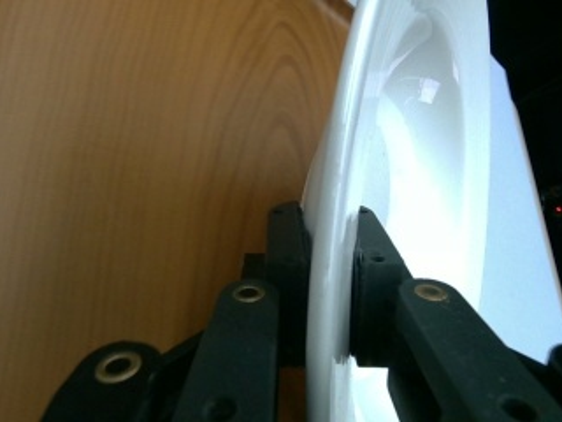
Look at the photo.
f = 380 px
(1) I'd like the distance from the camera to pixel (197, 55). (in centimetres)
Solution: Around 19.3 centimetres.
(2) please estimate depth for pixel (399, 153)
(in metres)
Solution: Around 0.176 metres.
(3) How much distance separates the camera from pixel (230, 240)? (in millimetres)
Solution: Around 174 millimetres.
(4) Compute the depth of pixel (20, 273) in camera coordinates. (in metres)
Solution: Around 0.121 metres.
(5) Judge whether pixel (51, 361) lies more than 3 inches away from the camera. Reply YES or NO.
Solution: YES.
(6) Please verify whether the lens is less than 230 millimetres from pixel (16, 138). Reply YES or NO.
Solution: YES.
